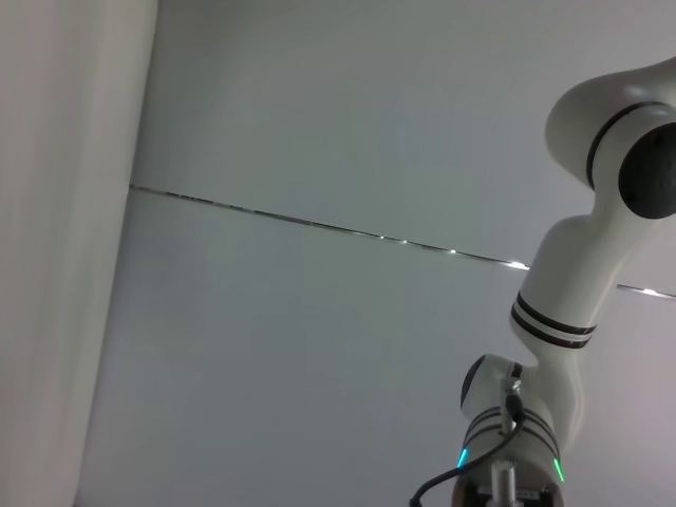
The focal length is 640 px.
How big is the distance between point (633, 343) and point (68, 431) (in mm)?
691

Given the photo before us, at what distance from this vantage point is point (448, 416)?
2.755 ft

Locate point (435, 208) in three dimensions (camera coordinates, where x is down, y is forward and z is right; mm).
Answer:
(-56, 775, 110)

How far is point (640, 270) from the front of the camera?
82.9cm

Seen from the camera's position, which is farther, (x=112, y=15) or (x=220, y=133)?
(x=220, y=133)

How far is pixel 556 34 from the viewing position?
0.732 metres

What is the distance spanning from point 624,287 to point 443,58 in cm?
37.7

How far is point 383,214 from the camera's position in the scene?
766 mm

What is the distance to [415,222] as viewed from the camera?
77.5 cm

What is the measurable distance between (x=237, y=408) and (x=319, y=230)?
245 millimetres

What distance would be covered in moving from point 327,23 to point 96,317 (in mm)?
400

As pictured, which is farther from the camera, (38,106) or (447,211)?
(447,211)

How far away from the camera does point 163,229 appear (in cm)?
73.6

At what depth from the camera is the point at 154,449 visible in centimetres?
79.5

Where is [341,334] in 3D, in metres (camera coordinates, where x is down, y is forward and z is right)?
(0.099, 0.794, -0.004)

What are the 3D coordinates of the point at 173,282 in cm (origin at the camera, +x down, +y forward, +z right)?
(3.2, 75.0, -20.1)

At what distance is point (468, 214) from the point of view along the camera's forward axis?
2.569 ft

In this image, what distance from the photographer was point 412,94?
28.78 inches

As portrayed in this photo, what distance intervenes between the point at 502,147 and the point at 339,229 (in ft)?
0.714

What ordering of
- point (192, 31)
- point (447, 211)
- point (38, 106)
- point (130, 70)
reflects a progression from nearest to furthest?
1. point (38, 106)
2. point (130, 70)
3. point (192, 31)
4. point (447, 211)

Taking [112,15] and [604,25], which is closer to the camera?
[112,15]

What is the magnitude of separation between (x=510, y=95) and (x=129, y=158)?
1.429ft

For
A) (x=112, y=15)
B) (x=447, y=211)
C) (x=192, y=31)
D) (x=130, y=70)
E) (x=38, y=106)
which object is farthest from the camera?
(x=447, y=211)
